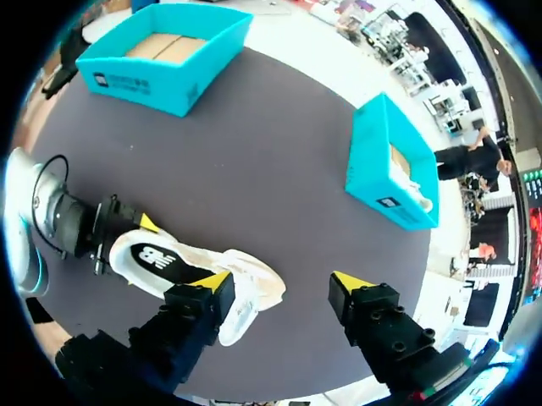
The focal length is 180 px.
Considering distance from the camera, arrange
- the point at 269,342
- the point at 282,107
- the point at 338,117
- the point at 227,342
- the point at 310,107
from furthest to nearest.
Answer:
the point at 338,117
the point at 310,107
the point at 282,107
the point at 269,342
the point at 227,342

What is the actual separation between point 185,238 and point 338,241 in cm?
33.3

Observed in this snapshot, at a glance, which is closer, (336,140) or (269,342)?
(269,342)

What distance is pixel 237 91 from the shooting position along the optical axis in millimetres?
347

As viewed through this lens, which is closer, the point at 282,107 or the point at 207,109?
the point at 207,109

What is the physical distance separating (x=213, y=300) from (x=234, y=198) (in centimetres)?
26.1

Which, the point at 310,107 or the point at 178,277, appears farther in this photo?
the point at 310,107

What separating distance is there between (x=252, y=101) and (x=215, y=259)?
13.68 inches

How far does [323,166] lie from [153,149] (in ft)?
1.237

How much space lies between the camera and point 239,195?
32.8cm

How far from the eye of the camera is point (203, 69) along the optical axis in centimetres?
23.9

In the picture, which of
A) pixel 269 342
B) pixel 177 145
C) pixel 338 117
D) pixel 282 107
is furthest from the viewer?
pixel 338 117

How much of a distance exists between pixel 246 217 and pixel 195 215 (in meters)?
0.097

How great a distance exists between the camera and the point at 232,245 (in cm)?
31.3

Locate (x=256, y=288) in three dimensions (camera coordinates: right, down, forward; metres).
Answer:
(-0.040, 0.122, 0.249)

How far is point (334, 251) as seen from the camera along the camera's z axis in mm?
402

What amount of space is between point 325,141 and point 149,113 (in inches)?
16.91

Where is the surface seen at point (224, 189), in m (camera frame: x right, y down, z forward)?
(-0.107, -0.035, 0.318)

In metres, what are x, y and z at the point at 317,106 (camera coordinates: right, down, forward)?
(0.096, -0.286, 0.437)

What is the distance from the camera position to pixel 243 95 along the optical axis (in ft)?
1.155

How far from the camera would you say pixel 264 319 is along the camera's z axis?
31.7 centimetres

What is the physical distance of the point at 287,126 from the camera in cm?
38.8

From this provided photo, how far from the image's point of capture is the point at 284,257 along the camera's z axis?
0.349m
